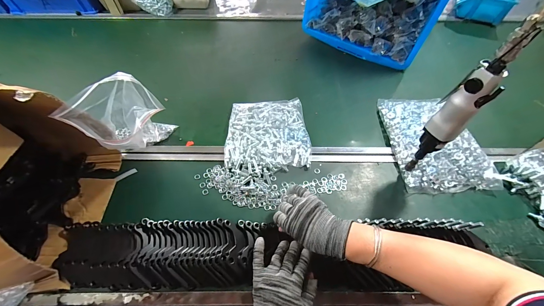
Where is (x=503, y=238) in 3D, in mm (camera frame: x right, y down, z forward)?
(454, 169, 473)

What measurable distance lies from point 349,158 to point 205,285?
0.400 meters

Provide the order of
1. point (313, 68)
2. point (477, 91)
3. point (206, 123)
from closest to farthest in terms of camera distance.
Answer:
point (477, 91), point (206, 123), point (313, 68)

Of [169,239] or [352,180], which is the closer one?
[169,239]

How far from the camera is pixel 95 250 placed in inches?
17.21

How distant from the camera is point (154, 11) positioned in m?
0.952

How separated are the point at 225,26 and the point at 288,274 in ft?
2.945

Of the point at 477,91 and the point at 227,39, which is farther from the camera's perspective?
the point at 227,39

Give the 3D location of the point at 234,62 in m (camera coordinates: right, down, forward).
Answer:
(-0.126, -0.305, 0.813)

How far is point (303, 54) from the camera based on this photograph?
81.5cm

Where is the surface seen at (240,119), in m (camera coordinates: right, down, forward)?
(-0.079, -0.085, 0.606)

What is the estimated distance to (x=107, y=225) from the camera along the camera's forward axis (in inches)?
18.09

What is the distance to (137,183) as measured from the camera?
53.7cm

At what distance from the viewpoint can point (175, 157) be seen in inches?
22.51

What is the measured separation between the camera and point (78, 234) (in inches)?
17.93

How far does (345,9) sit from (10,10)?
4.412ft

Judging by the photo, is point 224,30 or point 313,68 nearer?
point 313,68

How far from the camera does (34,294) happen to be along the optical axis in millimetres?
416

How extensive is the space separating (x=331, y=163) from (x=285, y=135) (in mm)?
127

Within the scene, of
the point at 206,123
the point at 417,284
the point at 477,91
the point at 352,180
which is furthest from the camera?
the point at 206,123

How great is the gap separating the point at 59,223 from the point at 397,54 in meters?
0.960

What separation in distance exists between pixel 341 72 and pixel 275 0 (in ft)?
1.727

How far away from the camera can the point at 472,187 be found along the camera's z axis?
0.526 meters
